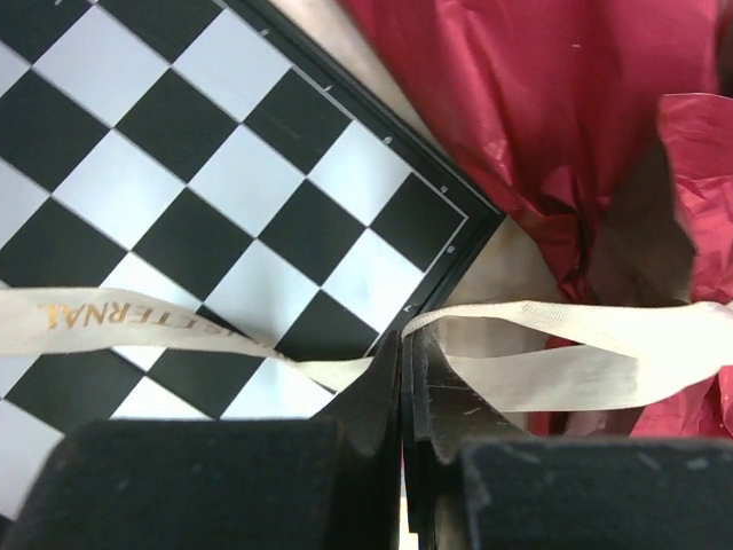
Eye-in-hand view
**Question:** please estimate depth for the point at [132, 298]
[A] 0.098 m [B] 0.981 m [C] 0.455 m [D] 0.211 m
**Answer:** D

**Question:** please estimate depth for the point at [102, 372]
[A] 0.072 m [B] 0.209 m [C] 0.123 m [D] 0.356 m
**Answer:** B

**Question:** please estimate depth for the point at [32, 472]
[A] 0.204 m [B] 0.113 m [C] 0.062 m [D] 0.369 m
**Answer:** A

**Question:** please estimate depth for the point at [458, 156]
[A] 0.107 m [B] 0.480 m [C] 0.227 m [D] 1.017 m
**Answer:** C

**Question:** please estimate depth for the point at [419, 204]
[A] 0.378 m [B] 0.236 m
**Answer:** B

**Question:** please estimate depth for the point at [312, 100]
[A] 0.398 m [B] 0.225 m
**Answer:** B

